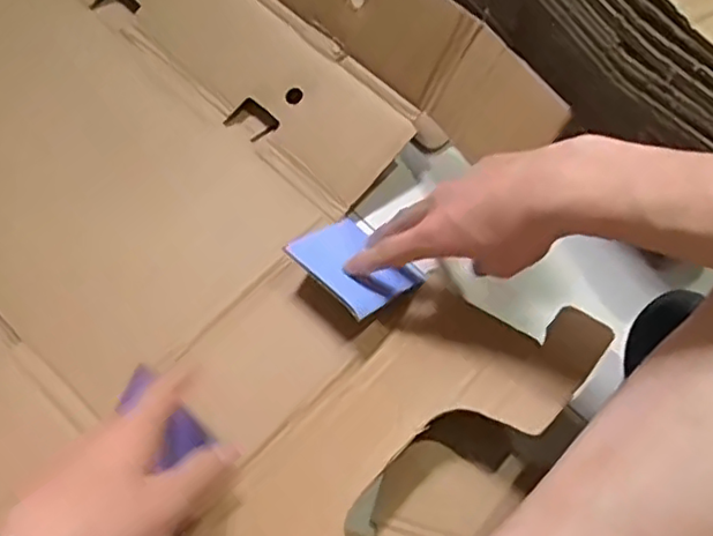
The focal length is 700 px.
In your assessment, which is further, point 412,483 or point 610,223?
point 412,483

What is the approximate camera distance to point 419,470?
1.508 ft

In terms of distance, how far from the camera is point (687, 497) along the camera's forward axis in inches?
12.93

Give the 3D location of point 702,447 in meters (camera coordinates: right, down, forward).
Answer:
(0.164, 0.085, 0.330)

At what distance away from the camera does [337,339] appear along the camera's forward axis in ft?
1.596

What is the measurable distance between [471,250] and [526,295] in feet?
0.431

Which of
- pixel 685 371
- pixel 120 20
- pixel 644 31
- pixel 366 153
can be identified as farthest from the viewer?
pixel 120 20

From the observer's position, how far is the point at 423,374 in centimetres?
45.9

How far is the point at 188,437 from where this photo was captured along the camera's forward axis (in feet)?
1.345

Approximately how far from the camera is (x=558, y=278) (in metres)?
0.519

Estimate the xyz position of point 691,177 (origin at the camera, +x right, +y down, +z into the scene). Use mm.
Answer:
(150, -40, 311)

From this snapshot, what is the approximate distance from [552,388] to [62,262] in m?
0.364

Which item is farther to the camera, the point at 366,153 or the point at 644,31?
the point at 366,153

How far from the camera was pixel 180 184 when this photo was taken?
1.839 ft

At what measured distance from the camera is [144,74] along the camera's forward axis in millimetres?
588

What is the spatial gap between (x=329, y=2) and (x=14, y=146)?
0.279 meters

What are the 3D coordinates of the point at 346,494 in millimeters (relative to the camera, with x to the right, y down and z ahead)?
(-6, 137, 420)

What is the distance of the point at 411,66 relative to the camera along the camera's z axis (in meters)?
0.524

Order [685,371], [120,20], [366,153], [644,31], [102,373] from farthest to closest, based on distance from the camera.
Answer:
1. [120,20]
2. [366,153]
3. [102,373]
4. [644,31]
5. [685,371]

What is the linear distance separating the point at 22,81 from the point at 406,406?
0.427 metres

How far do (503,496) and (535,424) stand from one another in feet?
0.222

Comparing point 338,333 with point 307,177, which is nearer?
point 338,333

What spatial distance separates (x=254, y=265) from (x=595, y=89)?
0.275 meters
